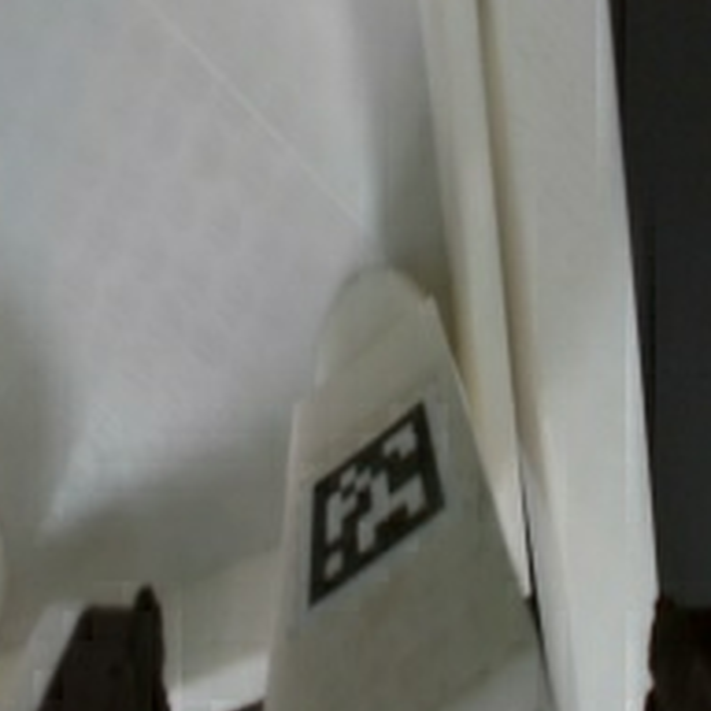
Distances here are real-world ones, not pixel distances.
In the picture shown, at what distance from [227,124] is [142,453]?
0.052m

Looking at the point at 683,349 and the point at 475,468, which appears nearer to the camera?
the point at 475,468

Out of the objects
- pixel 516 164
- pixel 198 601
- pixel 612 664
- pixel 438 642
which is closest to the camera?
pixel 438 642

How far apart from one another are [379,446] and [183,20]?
0.072 m

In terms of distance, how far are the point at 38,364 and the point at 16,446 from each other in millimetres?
14

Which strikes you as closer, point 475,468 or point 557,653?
point 475,468

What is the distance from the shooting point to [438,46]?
120mm

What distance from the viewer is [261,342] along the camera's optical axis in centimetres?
14.4

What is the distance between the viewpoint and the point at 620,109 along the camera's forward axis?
0.455ft

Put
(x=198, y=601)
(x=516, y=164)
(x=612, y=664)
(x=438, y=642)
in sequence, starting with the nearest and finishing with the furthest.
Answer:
(x=438, y=642)
(x=516, y=164)
(x=612, y=664)
(x=198, y=601)

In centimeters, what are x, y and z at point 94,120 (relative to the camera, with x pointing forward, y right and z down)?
(13.1, -5.8, -2.9)

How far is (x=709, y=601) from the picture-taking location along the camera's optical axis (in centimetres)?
16.8

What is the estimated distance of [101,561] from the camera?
15.2 cm

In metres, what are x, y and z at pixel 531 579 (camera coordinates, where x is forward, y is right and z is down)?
(0.157, 0.047, 0.034)

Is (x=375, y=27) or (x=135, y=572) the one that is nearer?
(x=375, y=27)

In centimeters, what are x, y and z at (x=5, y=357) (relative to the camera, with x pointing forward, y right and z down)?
(14.1, -8.3, 0.0)

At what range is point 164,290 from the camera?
14.0 cm

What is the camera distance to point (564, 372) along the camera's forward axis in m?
0.122

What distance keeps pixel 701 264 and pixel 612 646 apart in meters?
0.059

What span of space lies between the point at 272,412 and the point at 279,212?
0.095 feet

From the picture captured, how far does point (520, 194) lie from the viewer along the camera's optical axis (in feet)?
0.375

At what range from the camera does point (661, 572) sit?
165 millimetres
